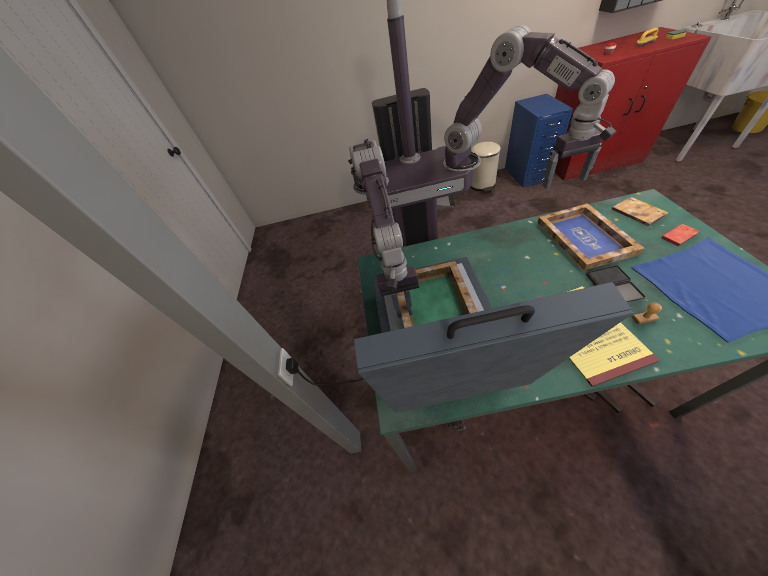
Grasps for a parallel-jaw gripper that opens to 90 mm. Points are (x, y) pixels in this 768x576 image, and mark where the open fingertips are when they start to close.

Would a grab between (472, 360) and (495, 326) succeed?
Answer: No

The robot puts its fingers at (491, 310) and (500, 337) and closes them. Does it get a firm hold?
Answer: Yes

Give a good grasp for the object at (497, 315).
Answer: [[492, 349], [497, 301]]

